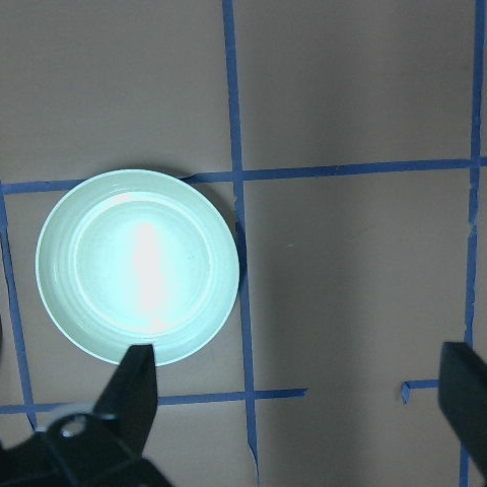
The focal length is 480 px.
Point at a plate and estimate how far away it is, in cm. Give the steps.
Pixel: (138, 263)
Edges: (35, 262), (239, 271)
Size in pixels = sqrt((239 - 35)^2 + (271 - 262)^2) = 204 px
Physical size ≈ 19.8 cm
Depth = focal length * physical size / size in pixels = 480 * 19.8 / 204 = 46.6 cm
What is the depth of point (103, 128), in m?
0.460
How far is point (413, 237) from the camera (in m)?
0.489
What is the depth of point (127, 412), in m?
0.116
